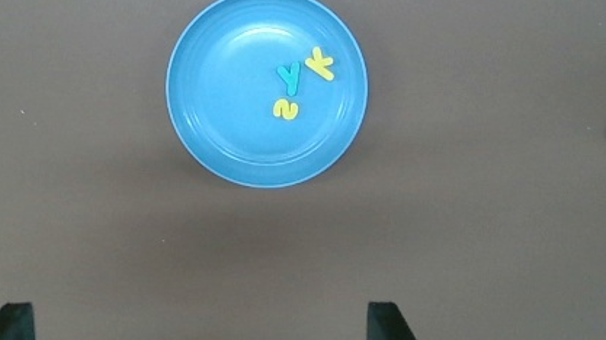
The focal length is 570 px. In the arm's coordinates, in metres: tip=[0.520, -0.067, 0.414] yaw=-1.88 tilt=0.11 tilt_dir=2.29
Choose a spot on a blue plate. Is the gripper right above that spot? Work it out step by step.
Blue plate: pixel (265, 109)
Spot straight below the gripper: (250, 90)
Gap right in the picture ≈ 0.014 m
Gap up in the picture ≈ -0.020 m
Picture right, in the arm's axes = (cos(yaw), sin(yaw)) = (cos(-1.88), sin(-1.88)) = (-0.304, -0.953)
Picture up, in the arm's axes = (-sin(yaw), cos(yaw)) = (0.953, -0.304)
Move = gap right * picture right + gap up * picture up = 0.014 * (-0.304, -0.953) + (-0.020) * (0.953, -0.304) = (-0.023, -0.007) m
New position = tip + move = (0.520, -0.067) + (-0.023, -0.007) = (0.497, -0.074) m
Distance to move = sqrt((-0.023)^2 + (-0.007)^2) = 0.024 m
Lined up (within 0.02 m)? 0.024 >= 0.02, so no
